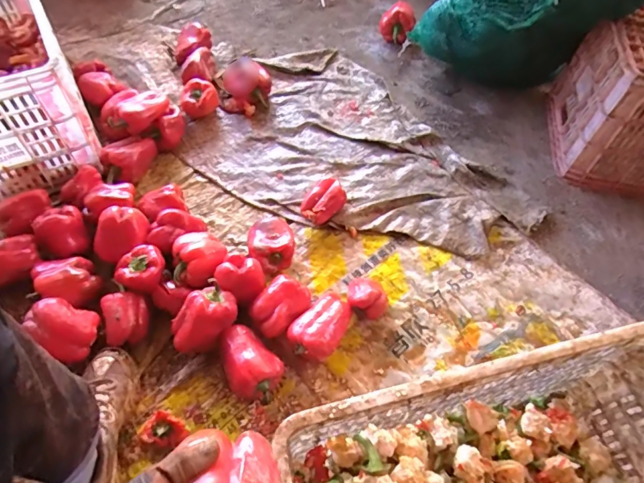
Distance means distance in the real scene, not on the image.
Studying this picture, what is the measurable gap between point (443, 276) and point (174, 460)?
2.267ft

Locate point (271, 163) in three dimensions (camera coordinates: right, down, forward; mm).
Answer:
(-119, -186, 1090)

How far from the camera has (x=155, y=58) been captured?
126.7 centimetres

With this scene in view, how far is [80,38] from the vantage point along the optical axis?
1.317 metres

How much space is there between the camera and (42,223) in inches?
32.76

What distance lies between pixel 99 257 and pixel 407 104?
2.771ft

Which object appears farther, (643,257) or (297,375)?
(643,257)

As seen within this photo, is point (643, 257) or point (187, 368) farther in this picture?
point (643, 257)

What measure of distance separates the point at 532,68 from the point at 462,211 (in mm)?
521

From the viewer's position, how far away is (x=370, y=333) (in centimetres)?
86.6

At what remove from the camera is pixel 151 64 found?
1250mm

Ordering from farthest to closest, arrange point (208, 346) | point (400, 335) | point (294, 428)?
1. point (400, 335)
2. point (208, 346)
3. point (294, 428)

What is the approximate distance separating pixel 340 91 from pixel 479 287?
651 mm

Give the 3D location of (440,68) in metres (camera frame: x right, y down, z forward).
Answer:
(0.349, -0.509, 1.346)

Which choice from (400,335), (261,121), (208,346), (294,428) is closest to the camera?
(294,428)

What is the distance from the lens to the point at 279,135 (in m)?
1.144

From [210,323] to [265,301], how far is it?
3.98 inches

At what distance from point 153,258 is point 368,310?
40.2 cm

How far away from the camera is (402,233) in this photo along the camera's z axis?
3.257 feet

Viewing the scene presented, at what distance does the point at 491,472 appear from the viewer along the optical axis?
2.059 ft

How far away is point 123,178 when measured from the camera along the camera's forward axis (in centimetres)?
100.0

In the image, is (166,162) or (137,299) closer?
(137,299)

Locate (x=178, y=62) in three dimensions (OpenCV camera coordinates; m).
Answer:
(-0.389, -0.488, 1.243)
